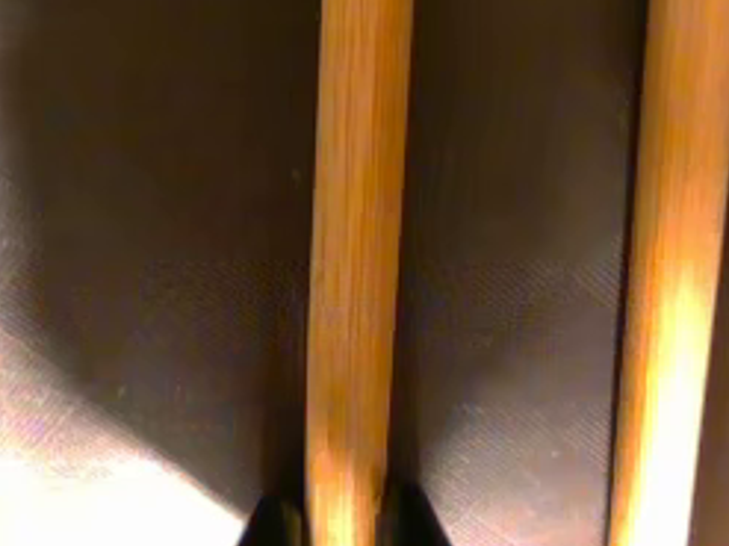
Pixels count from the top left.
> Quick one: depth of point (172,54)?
approximately 7.4 centimeters
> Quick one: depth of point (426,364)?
approximately 8.6 centimeters
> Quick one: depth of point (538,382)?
approximately 8.8 centimeters
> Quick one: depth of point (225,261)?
approximately 8.2 centimeters
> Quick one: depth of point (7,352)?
approximately 8.4 centimeters
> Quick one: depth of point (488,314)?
approximately 8.4 centimeters
